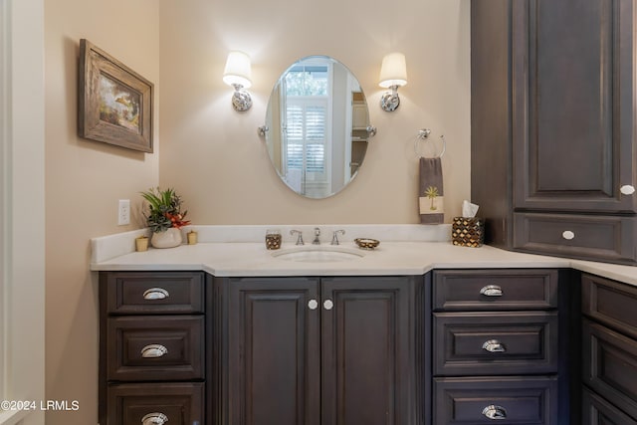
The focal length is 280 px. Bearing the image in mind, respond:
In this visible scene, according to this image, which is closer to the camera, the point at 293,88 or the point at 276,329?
the point at 276,329

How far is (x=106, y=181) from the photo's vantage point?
4.05ft

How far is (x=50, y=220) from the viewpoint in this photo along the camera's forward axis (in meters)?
0.96

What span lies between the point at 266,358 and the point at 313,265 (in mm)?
398

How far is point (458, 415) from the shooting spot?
114 centimetres

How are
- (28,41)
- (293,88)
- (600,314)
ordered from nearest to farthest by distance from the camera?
(28,41), (600,314), (293,88)

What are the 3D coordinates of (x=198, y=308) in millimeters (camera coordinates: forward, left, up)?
(1132, 485, -386)

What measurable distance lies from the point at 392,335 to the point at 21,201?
1238 mm

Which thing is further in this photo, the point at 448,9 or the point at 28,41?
the point at 448,9

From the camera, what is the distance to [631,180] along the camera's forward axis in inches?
41.6

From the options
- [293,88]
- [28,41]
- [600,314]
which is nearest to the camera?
[28,41]

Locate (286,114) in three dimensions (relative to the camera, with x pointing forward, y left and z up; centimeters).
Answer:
(165, 19, 57)

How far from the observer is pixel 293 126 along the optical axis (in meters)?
1.65

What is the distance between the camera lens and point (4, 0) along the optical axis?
682 millimetres

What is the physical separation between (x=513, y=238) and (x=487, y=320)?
0.46 m

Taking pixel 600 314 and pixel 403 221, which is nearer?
pixel 600 314

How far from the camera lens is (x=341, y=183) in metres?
1.68

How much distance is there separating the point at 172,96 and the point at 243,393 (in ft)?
5.27

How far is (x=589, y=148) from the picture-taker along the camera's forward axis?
45.0 inches

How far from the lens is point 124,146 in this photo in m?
1.31

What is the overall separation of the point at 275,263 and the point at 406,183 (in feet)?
3.22

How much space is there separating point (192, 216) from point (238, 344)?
88 cm

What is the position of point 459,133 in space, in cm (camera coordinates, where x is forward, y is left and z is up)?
(170, -86, 48)
